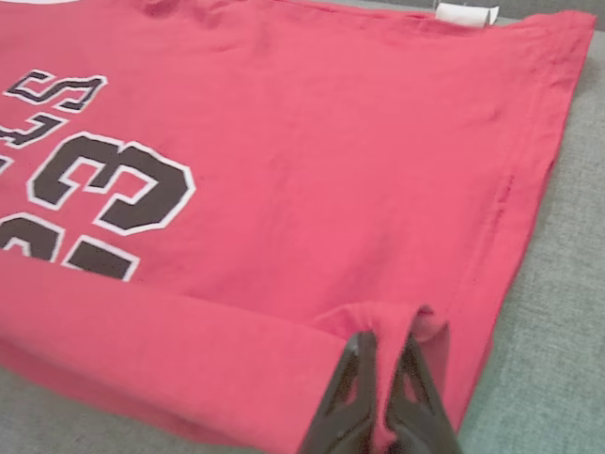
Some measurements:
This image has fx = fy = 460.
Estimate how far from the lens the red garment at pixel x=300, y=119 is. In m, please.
0.223 metres.
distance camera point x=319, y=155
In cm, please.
20.7 centimetres.
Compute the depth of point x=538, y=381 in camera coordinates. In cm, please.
13.6 centimetres.
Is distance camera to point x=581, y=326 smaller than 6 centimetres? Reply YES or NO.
NO.
